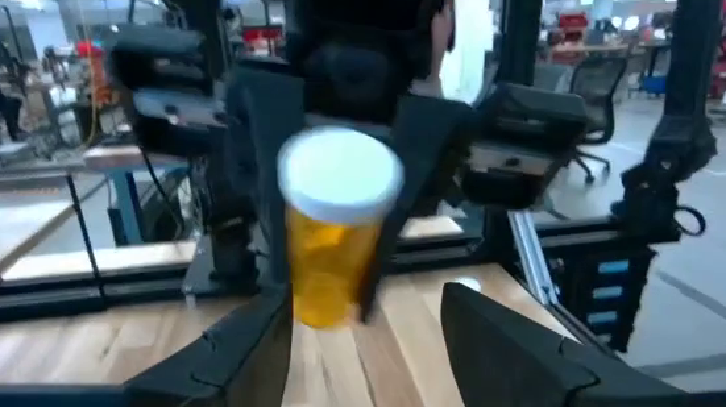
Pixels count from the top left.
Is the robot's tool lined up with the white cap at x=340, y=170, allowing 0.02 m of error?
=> no
